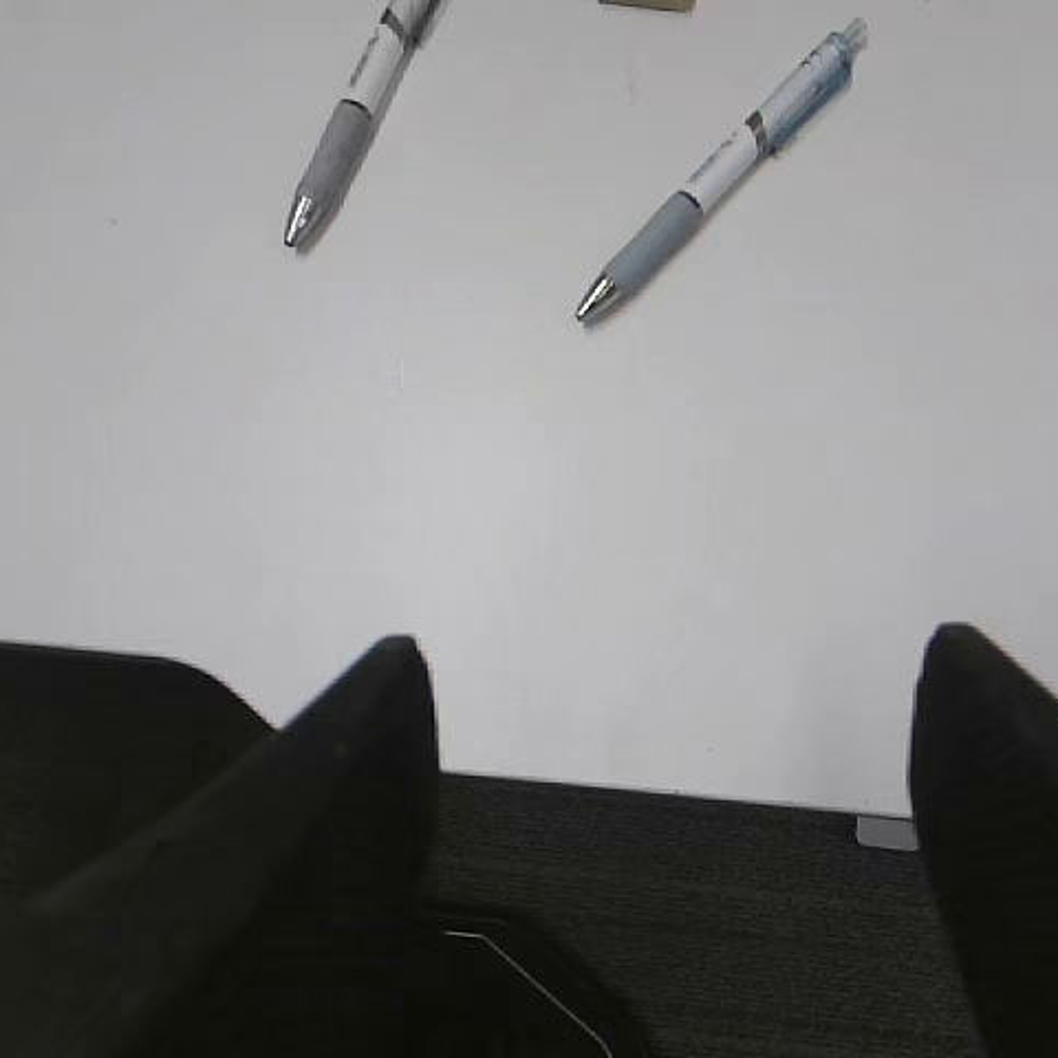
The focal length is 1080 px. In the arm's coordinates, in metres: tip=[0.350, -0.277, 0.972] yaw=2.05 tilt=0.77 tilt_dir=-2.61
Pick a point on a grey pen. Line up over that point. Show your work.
Grey pen: pixel (825, 71)
Where the gripper would land: (707, 808)
Error right in the image ≈ 0.045 m
Error up in the image ≈ 0.236 m
Image right, in the arm's axes = (cos(yaw), sin(yaw)) = (cos(2.05), sin(2.05)) = (-0.461, 0.887)
Image up, in the arm's axes = (-sin(yaw), cos(yaw)) = (-0.887, -0.461)
Move = error right × image right + error up × image up = 0.045 × (-0.461, 0.887) + 0.236 × (-0.887, -0.461) = (-0.230, -0.069) m
Goal = tip + move = (0.350, -0.277) + (-0.230, -0.069) = (0.120, -0.346) m
Length of the move = √((-0.230)² + (-0.069)²) = 0.240 m
Lined up to begin with (within 0.02 m)? 0.240 ≥ 0.02, so no
